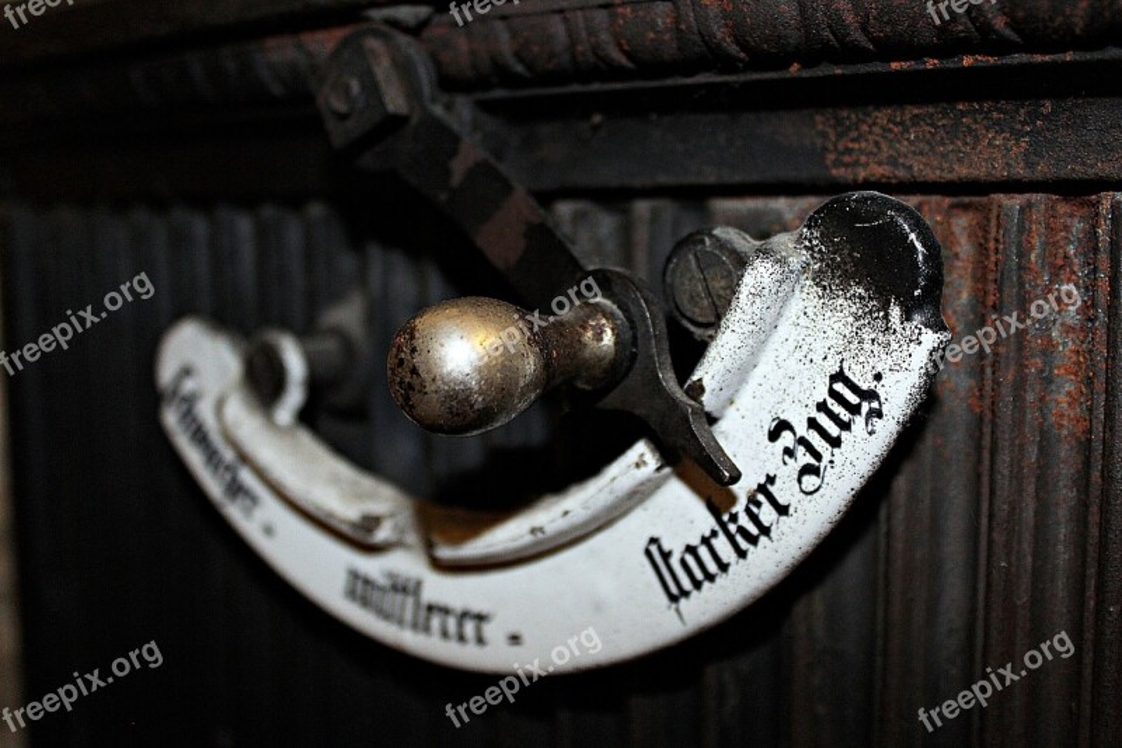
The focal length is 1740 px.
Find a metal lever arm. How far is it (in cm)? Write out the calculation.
Pixel: (499, 216)
Edge pixels: (335, 52), (739, 473)
Span in pixels = √((739 − 335)² + (473 − 52)²) = 583 px
Physical span ≈ 8.0 cm
Distance from the camera = focal length × physical span ÷ span in pixels = 1740 × 8.0 ÷ 583 = 23.9 cm
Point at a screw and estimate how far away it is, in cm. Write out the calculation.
Pixel: (703, 278)
Edge pixels: (696, 324), (708, 232)
Span in pixels = √((708 − 696)² + (324 − 232)²) = 93 px
Physical span ≈ 1.2 cm
Distance from the camera = focal length × physical span ÷ span in pixels = 1740 × 1.2 ÷ 93 = 22.5 cm
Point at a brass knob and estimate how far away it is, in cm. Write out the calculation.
Pixel: (499, 361)
Edge pixels: (390, 381), (629, 336)
Span in pixels = √((629 − 390)² + (381 − 336)²) = 243 px
Physical span ≈ 2.8 cm
Distance from the camera = focal length × physical span ÷ span in pixels = 1740 × 2.8 ÷ 243 = 20.0 cm
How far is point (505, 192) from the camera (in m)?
0.236
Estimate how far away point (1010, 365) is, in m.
0.220
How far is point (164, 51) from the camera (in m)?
0.274
